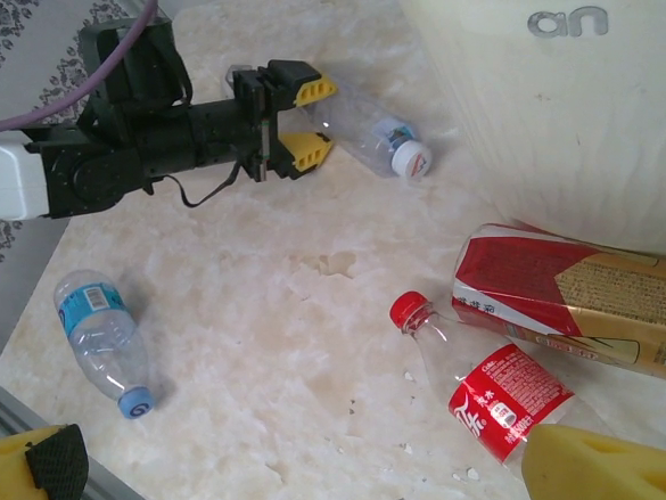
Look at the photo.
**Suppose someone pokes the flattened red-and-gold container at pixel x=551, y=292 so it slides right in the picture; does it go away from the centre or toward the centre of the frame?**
Away from the centre

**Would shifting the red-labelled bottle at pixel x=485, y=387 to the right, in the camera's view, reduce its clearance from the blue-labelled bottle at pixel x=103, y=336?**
No

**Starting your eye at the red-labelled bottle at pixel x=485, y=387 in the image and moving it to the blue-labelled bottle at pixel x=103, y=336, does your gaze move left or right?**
Left

